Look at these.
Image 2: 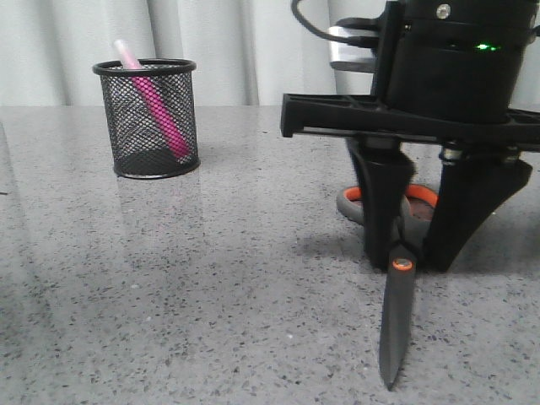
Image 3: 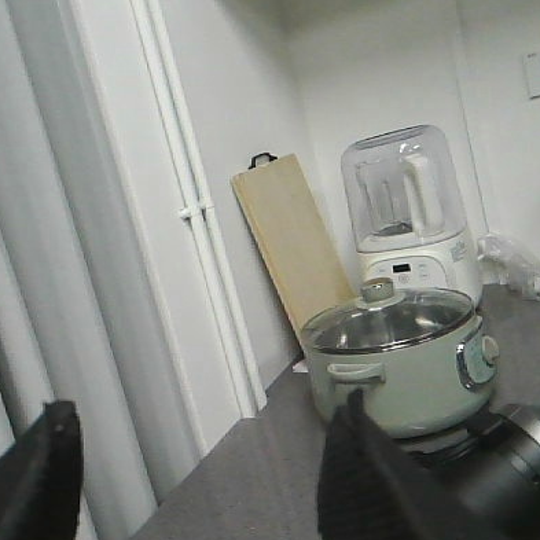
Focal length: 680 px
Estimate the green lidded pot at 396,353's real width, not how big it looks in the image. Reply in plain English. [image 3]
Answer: Something like 0.24 m.
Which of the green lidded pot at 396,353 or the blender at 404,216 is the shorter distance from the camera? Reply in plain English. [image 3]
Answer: The nearer one is the green lidded pot.
